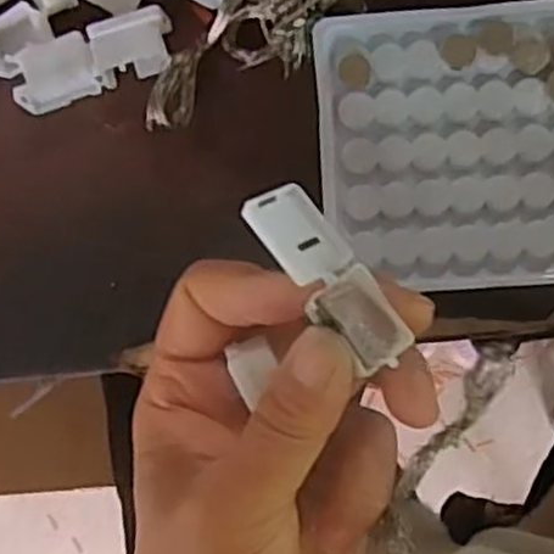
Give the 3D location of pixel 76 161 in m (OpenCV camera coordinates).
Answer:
(-0.074, -0.043, 0.321)

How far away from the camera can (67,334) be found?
1.051 feet

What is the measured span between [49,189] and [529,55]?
17.9 cm

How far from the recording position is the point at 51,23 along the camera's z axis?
31.9 centimetres

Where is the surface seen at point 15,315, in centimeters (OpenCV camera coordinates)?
(-9.8, 1.5, 32.5)

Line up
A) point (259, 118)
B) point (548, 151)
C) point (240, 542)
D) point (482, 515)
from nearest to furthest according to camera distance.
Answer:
point (240, 542)
point (548, 151)
point (259, 118)
point (482, 515)

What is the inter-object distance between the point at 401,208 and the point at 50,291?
0.442 feet

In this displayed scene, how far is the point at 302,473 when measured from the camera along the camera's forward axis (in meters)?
0.227

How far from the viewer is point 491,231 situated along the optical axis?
0.920 ft

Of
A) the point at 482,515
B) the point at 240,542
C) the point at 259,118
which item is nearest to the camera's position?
the point at 240,542

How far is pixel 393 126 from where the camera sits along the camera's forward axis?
28.8 centimetres

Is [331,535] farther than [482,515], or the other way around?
[482,515]

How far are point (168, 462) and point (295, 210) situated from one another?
79 mm

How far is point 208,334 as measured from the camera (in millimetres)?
250

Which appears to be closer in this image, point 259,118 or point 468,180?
point 468,180

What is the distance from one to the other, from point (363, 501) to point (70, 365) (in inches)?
5.28

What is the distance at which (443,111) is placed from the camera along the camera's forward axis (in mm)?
286

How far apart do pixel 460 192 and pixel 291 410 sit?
0.105 metres

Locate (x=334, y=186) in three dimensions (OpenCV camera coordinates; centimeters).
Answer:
(2.0, -3.1, 28.9)

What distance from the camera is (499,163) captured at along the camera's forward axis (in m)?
0.282

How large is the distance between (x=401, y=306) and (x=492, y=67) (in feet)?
0.350

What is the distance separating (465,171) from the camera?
28.3cm
